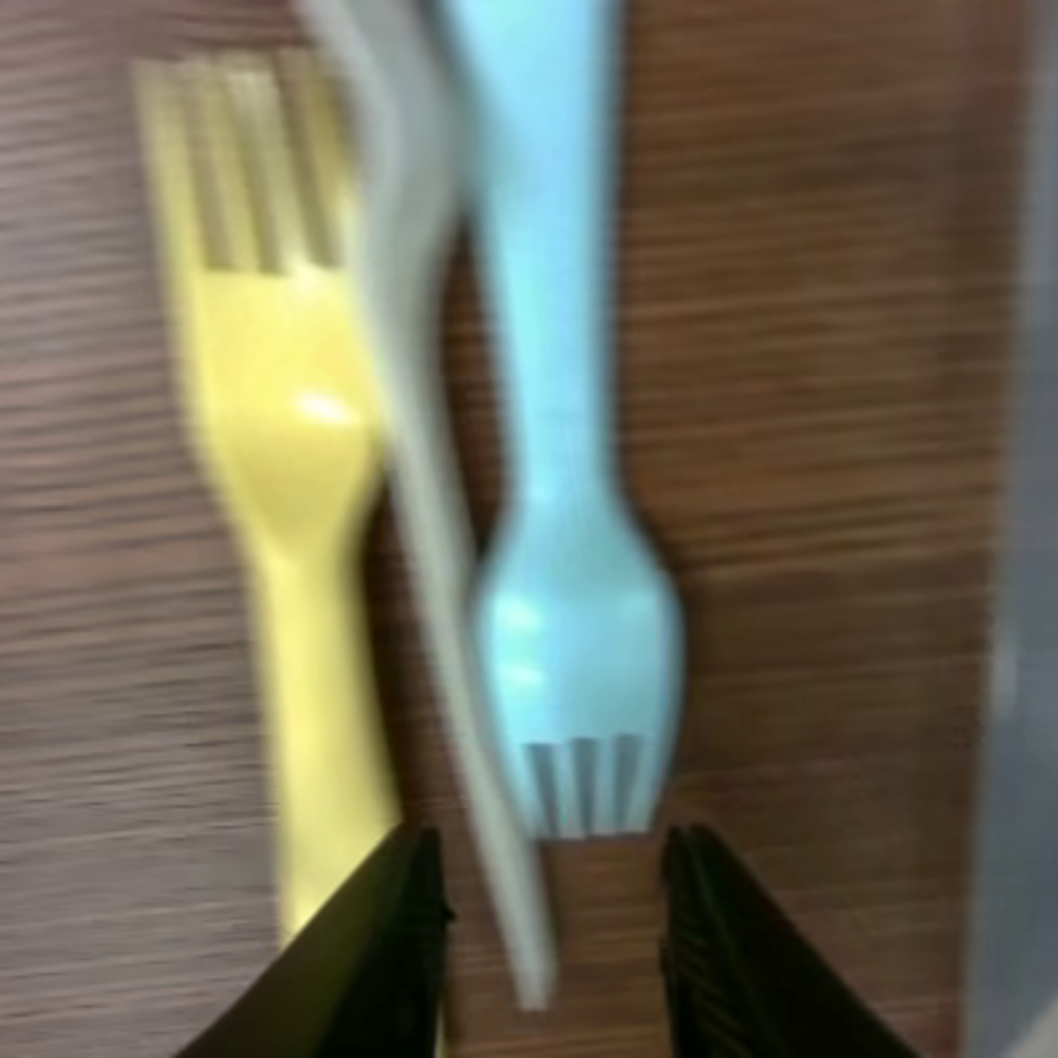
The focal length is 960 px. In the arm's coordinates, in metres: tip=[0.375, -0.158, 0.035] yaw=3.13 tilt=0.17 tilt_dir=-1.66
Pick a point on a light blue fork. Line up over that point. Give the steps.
Light blue fork: pixel (577, 603)
Where the gripper would land: (552, 699)
Offset right in the image ~ 0.004 m
Offset up in the image ~ 0.014 m
Image right, in the arm's axes = (cos(yaw), sin(yaw)) = (cos(3.13), sin(3.13)) = (-1.000, 0.012)
Image up, in the arm's axes = (-sin(yaw), cos(yaw)) = (-0.012, -1.000)
Move = offset right * image right + offset up * image up = 0.004 * (-1.000, 0.012) + 0.014 * (-0.012, -1.000) = (-0.004, -0.014) m
Target = tip + move = (0.375, -0.158) + (-0.004, -0.014) = (0.371, -0.172) m
Distance to move = sqrt((-0.004)**2 + (-0.014)**2) = 0.015 m
Lined up before moving (within 0.02 m)? 0.015 < 0.02, so yes
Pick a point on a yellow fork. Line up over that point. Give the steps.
Yellow fork: pixel (245, 130)
Where the gripper would land: (552, 699)
Offset right in the image ~ -0.038 m
Offset up in the image ~ 0.073 m
Image right, in the arm's axes = (cos(yaw), sin(yaw)) = (cos(3.13), sin(3.13)) = (-1.000, 0.012)
Image up, in the arm's axes = (-sin(yaw), cos(yaw)) = (-0.012, -1.000)
Move = offset right * image right + offset up * image up = -0.038 * (-1.000, 0.012) + 0.073 * (-0.012, -1.000) = (0.037, -0.073) m
Target = tip + move = (0.375, -0.158) + (0.037, -0.073) = (0.412, -0.231) m
Distance to move = sqrt(0.037**2 + (-0.073)**2) = 0.082 m
Lined up before moving (within 0.02 m)? 0.082 >= 0.02, so no
